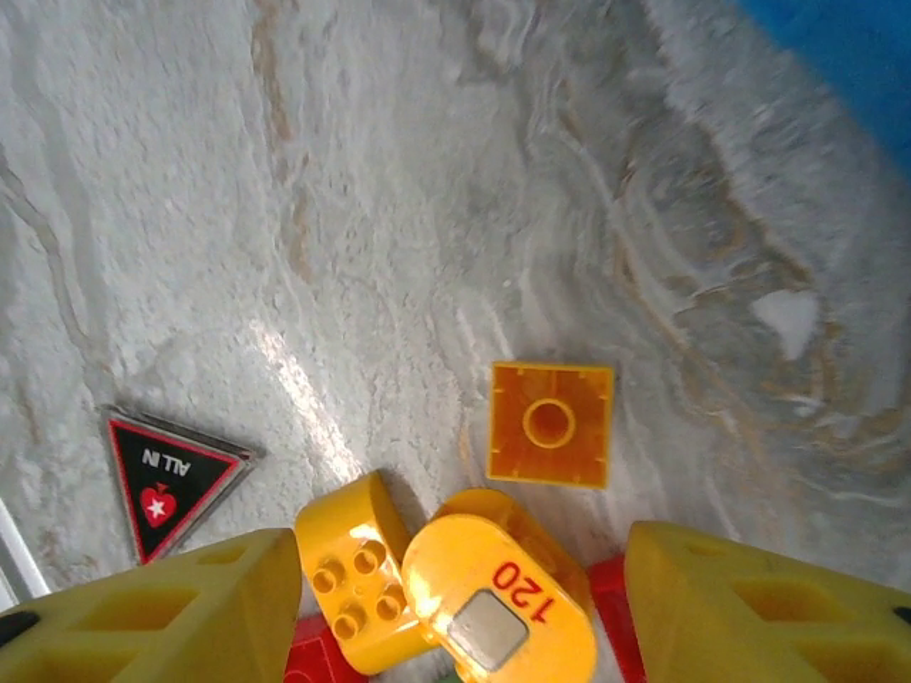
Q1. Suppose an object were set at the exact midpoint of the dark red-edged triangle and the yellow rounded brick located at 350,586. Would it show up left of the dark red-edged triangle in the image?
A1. no

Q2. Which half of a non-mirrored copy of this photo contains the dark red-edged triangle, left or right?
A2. left

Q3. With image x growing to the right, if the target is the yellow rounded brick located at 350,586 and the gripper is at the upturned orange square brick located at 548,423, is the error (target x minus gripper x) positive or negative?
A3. negative

